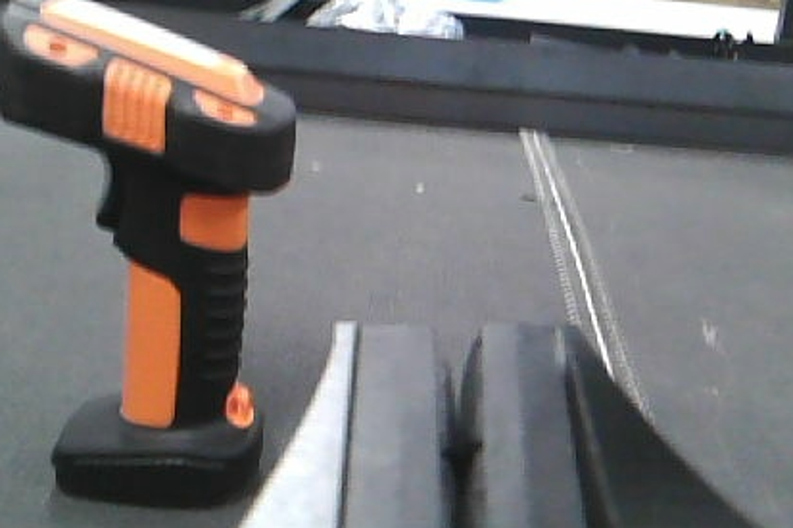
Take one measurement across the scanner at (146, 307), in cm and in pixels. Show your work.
Actual size: about 18.2 cm
Endpoints: (146, 22), (146, 500)
Size in pixels = 500 - 22 = 478 px
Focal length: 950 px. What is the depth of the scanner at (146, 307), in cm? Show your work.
Depth = focal length * actual size / size in pixels = 950 * 18.2 / 478 = 36.2 cm
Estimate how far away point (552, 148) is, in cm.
90.8
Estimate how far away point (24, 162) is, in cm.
75.7
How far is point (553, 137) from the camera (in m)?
0.949
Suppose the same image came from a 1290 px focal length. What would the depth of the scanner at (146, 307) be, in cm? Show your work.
Depth = focal length * actual size / size in pixels = 1290 * 18.2 / 478 = 49.1 cm
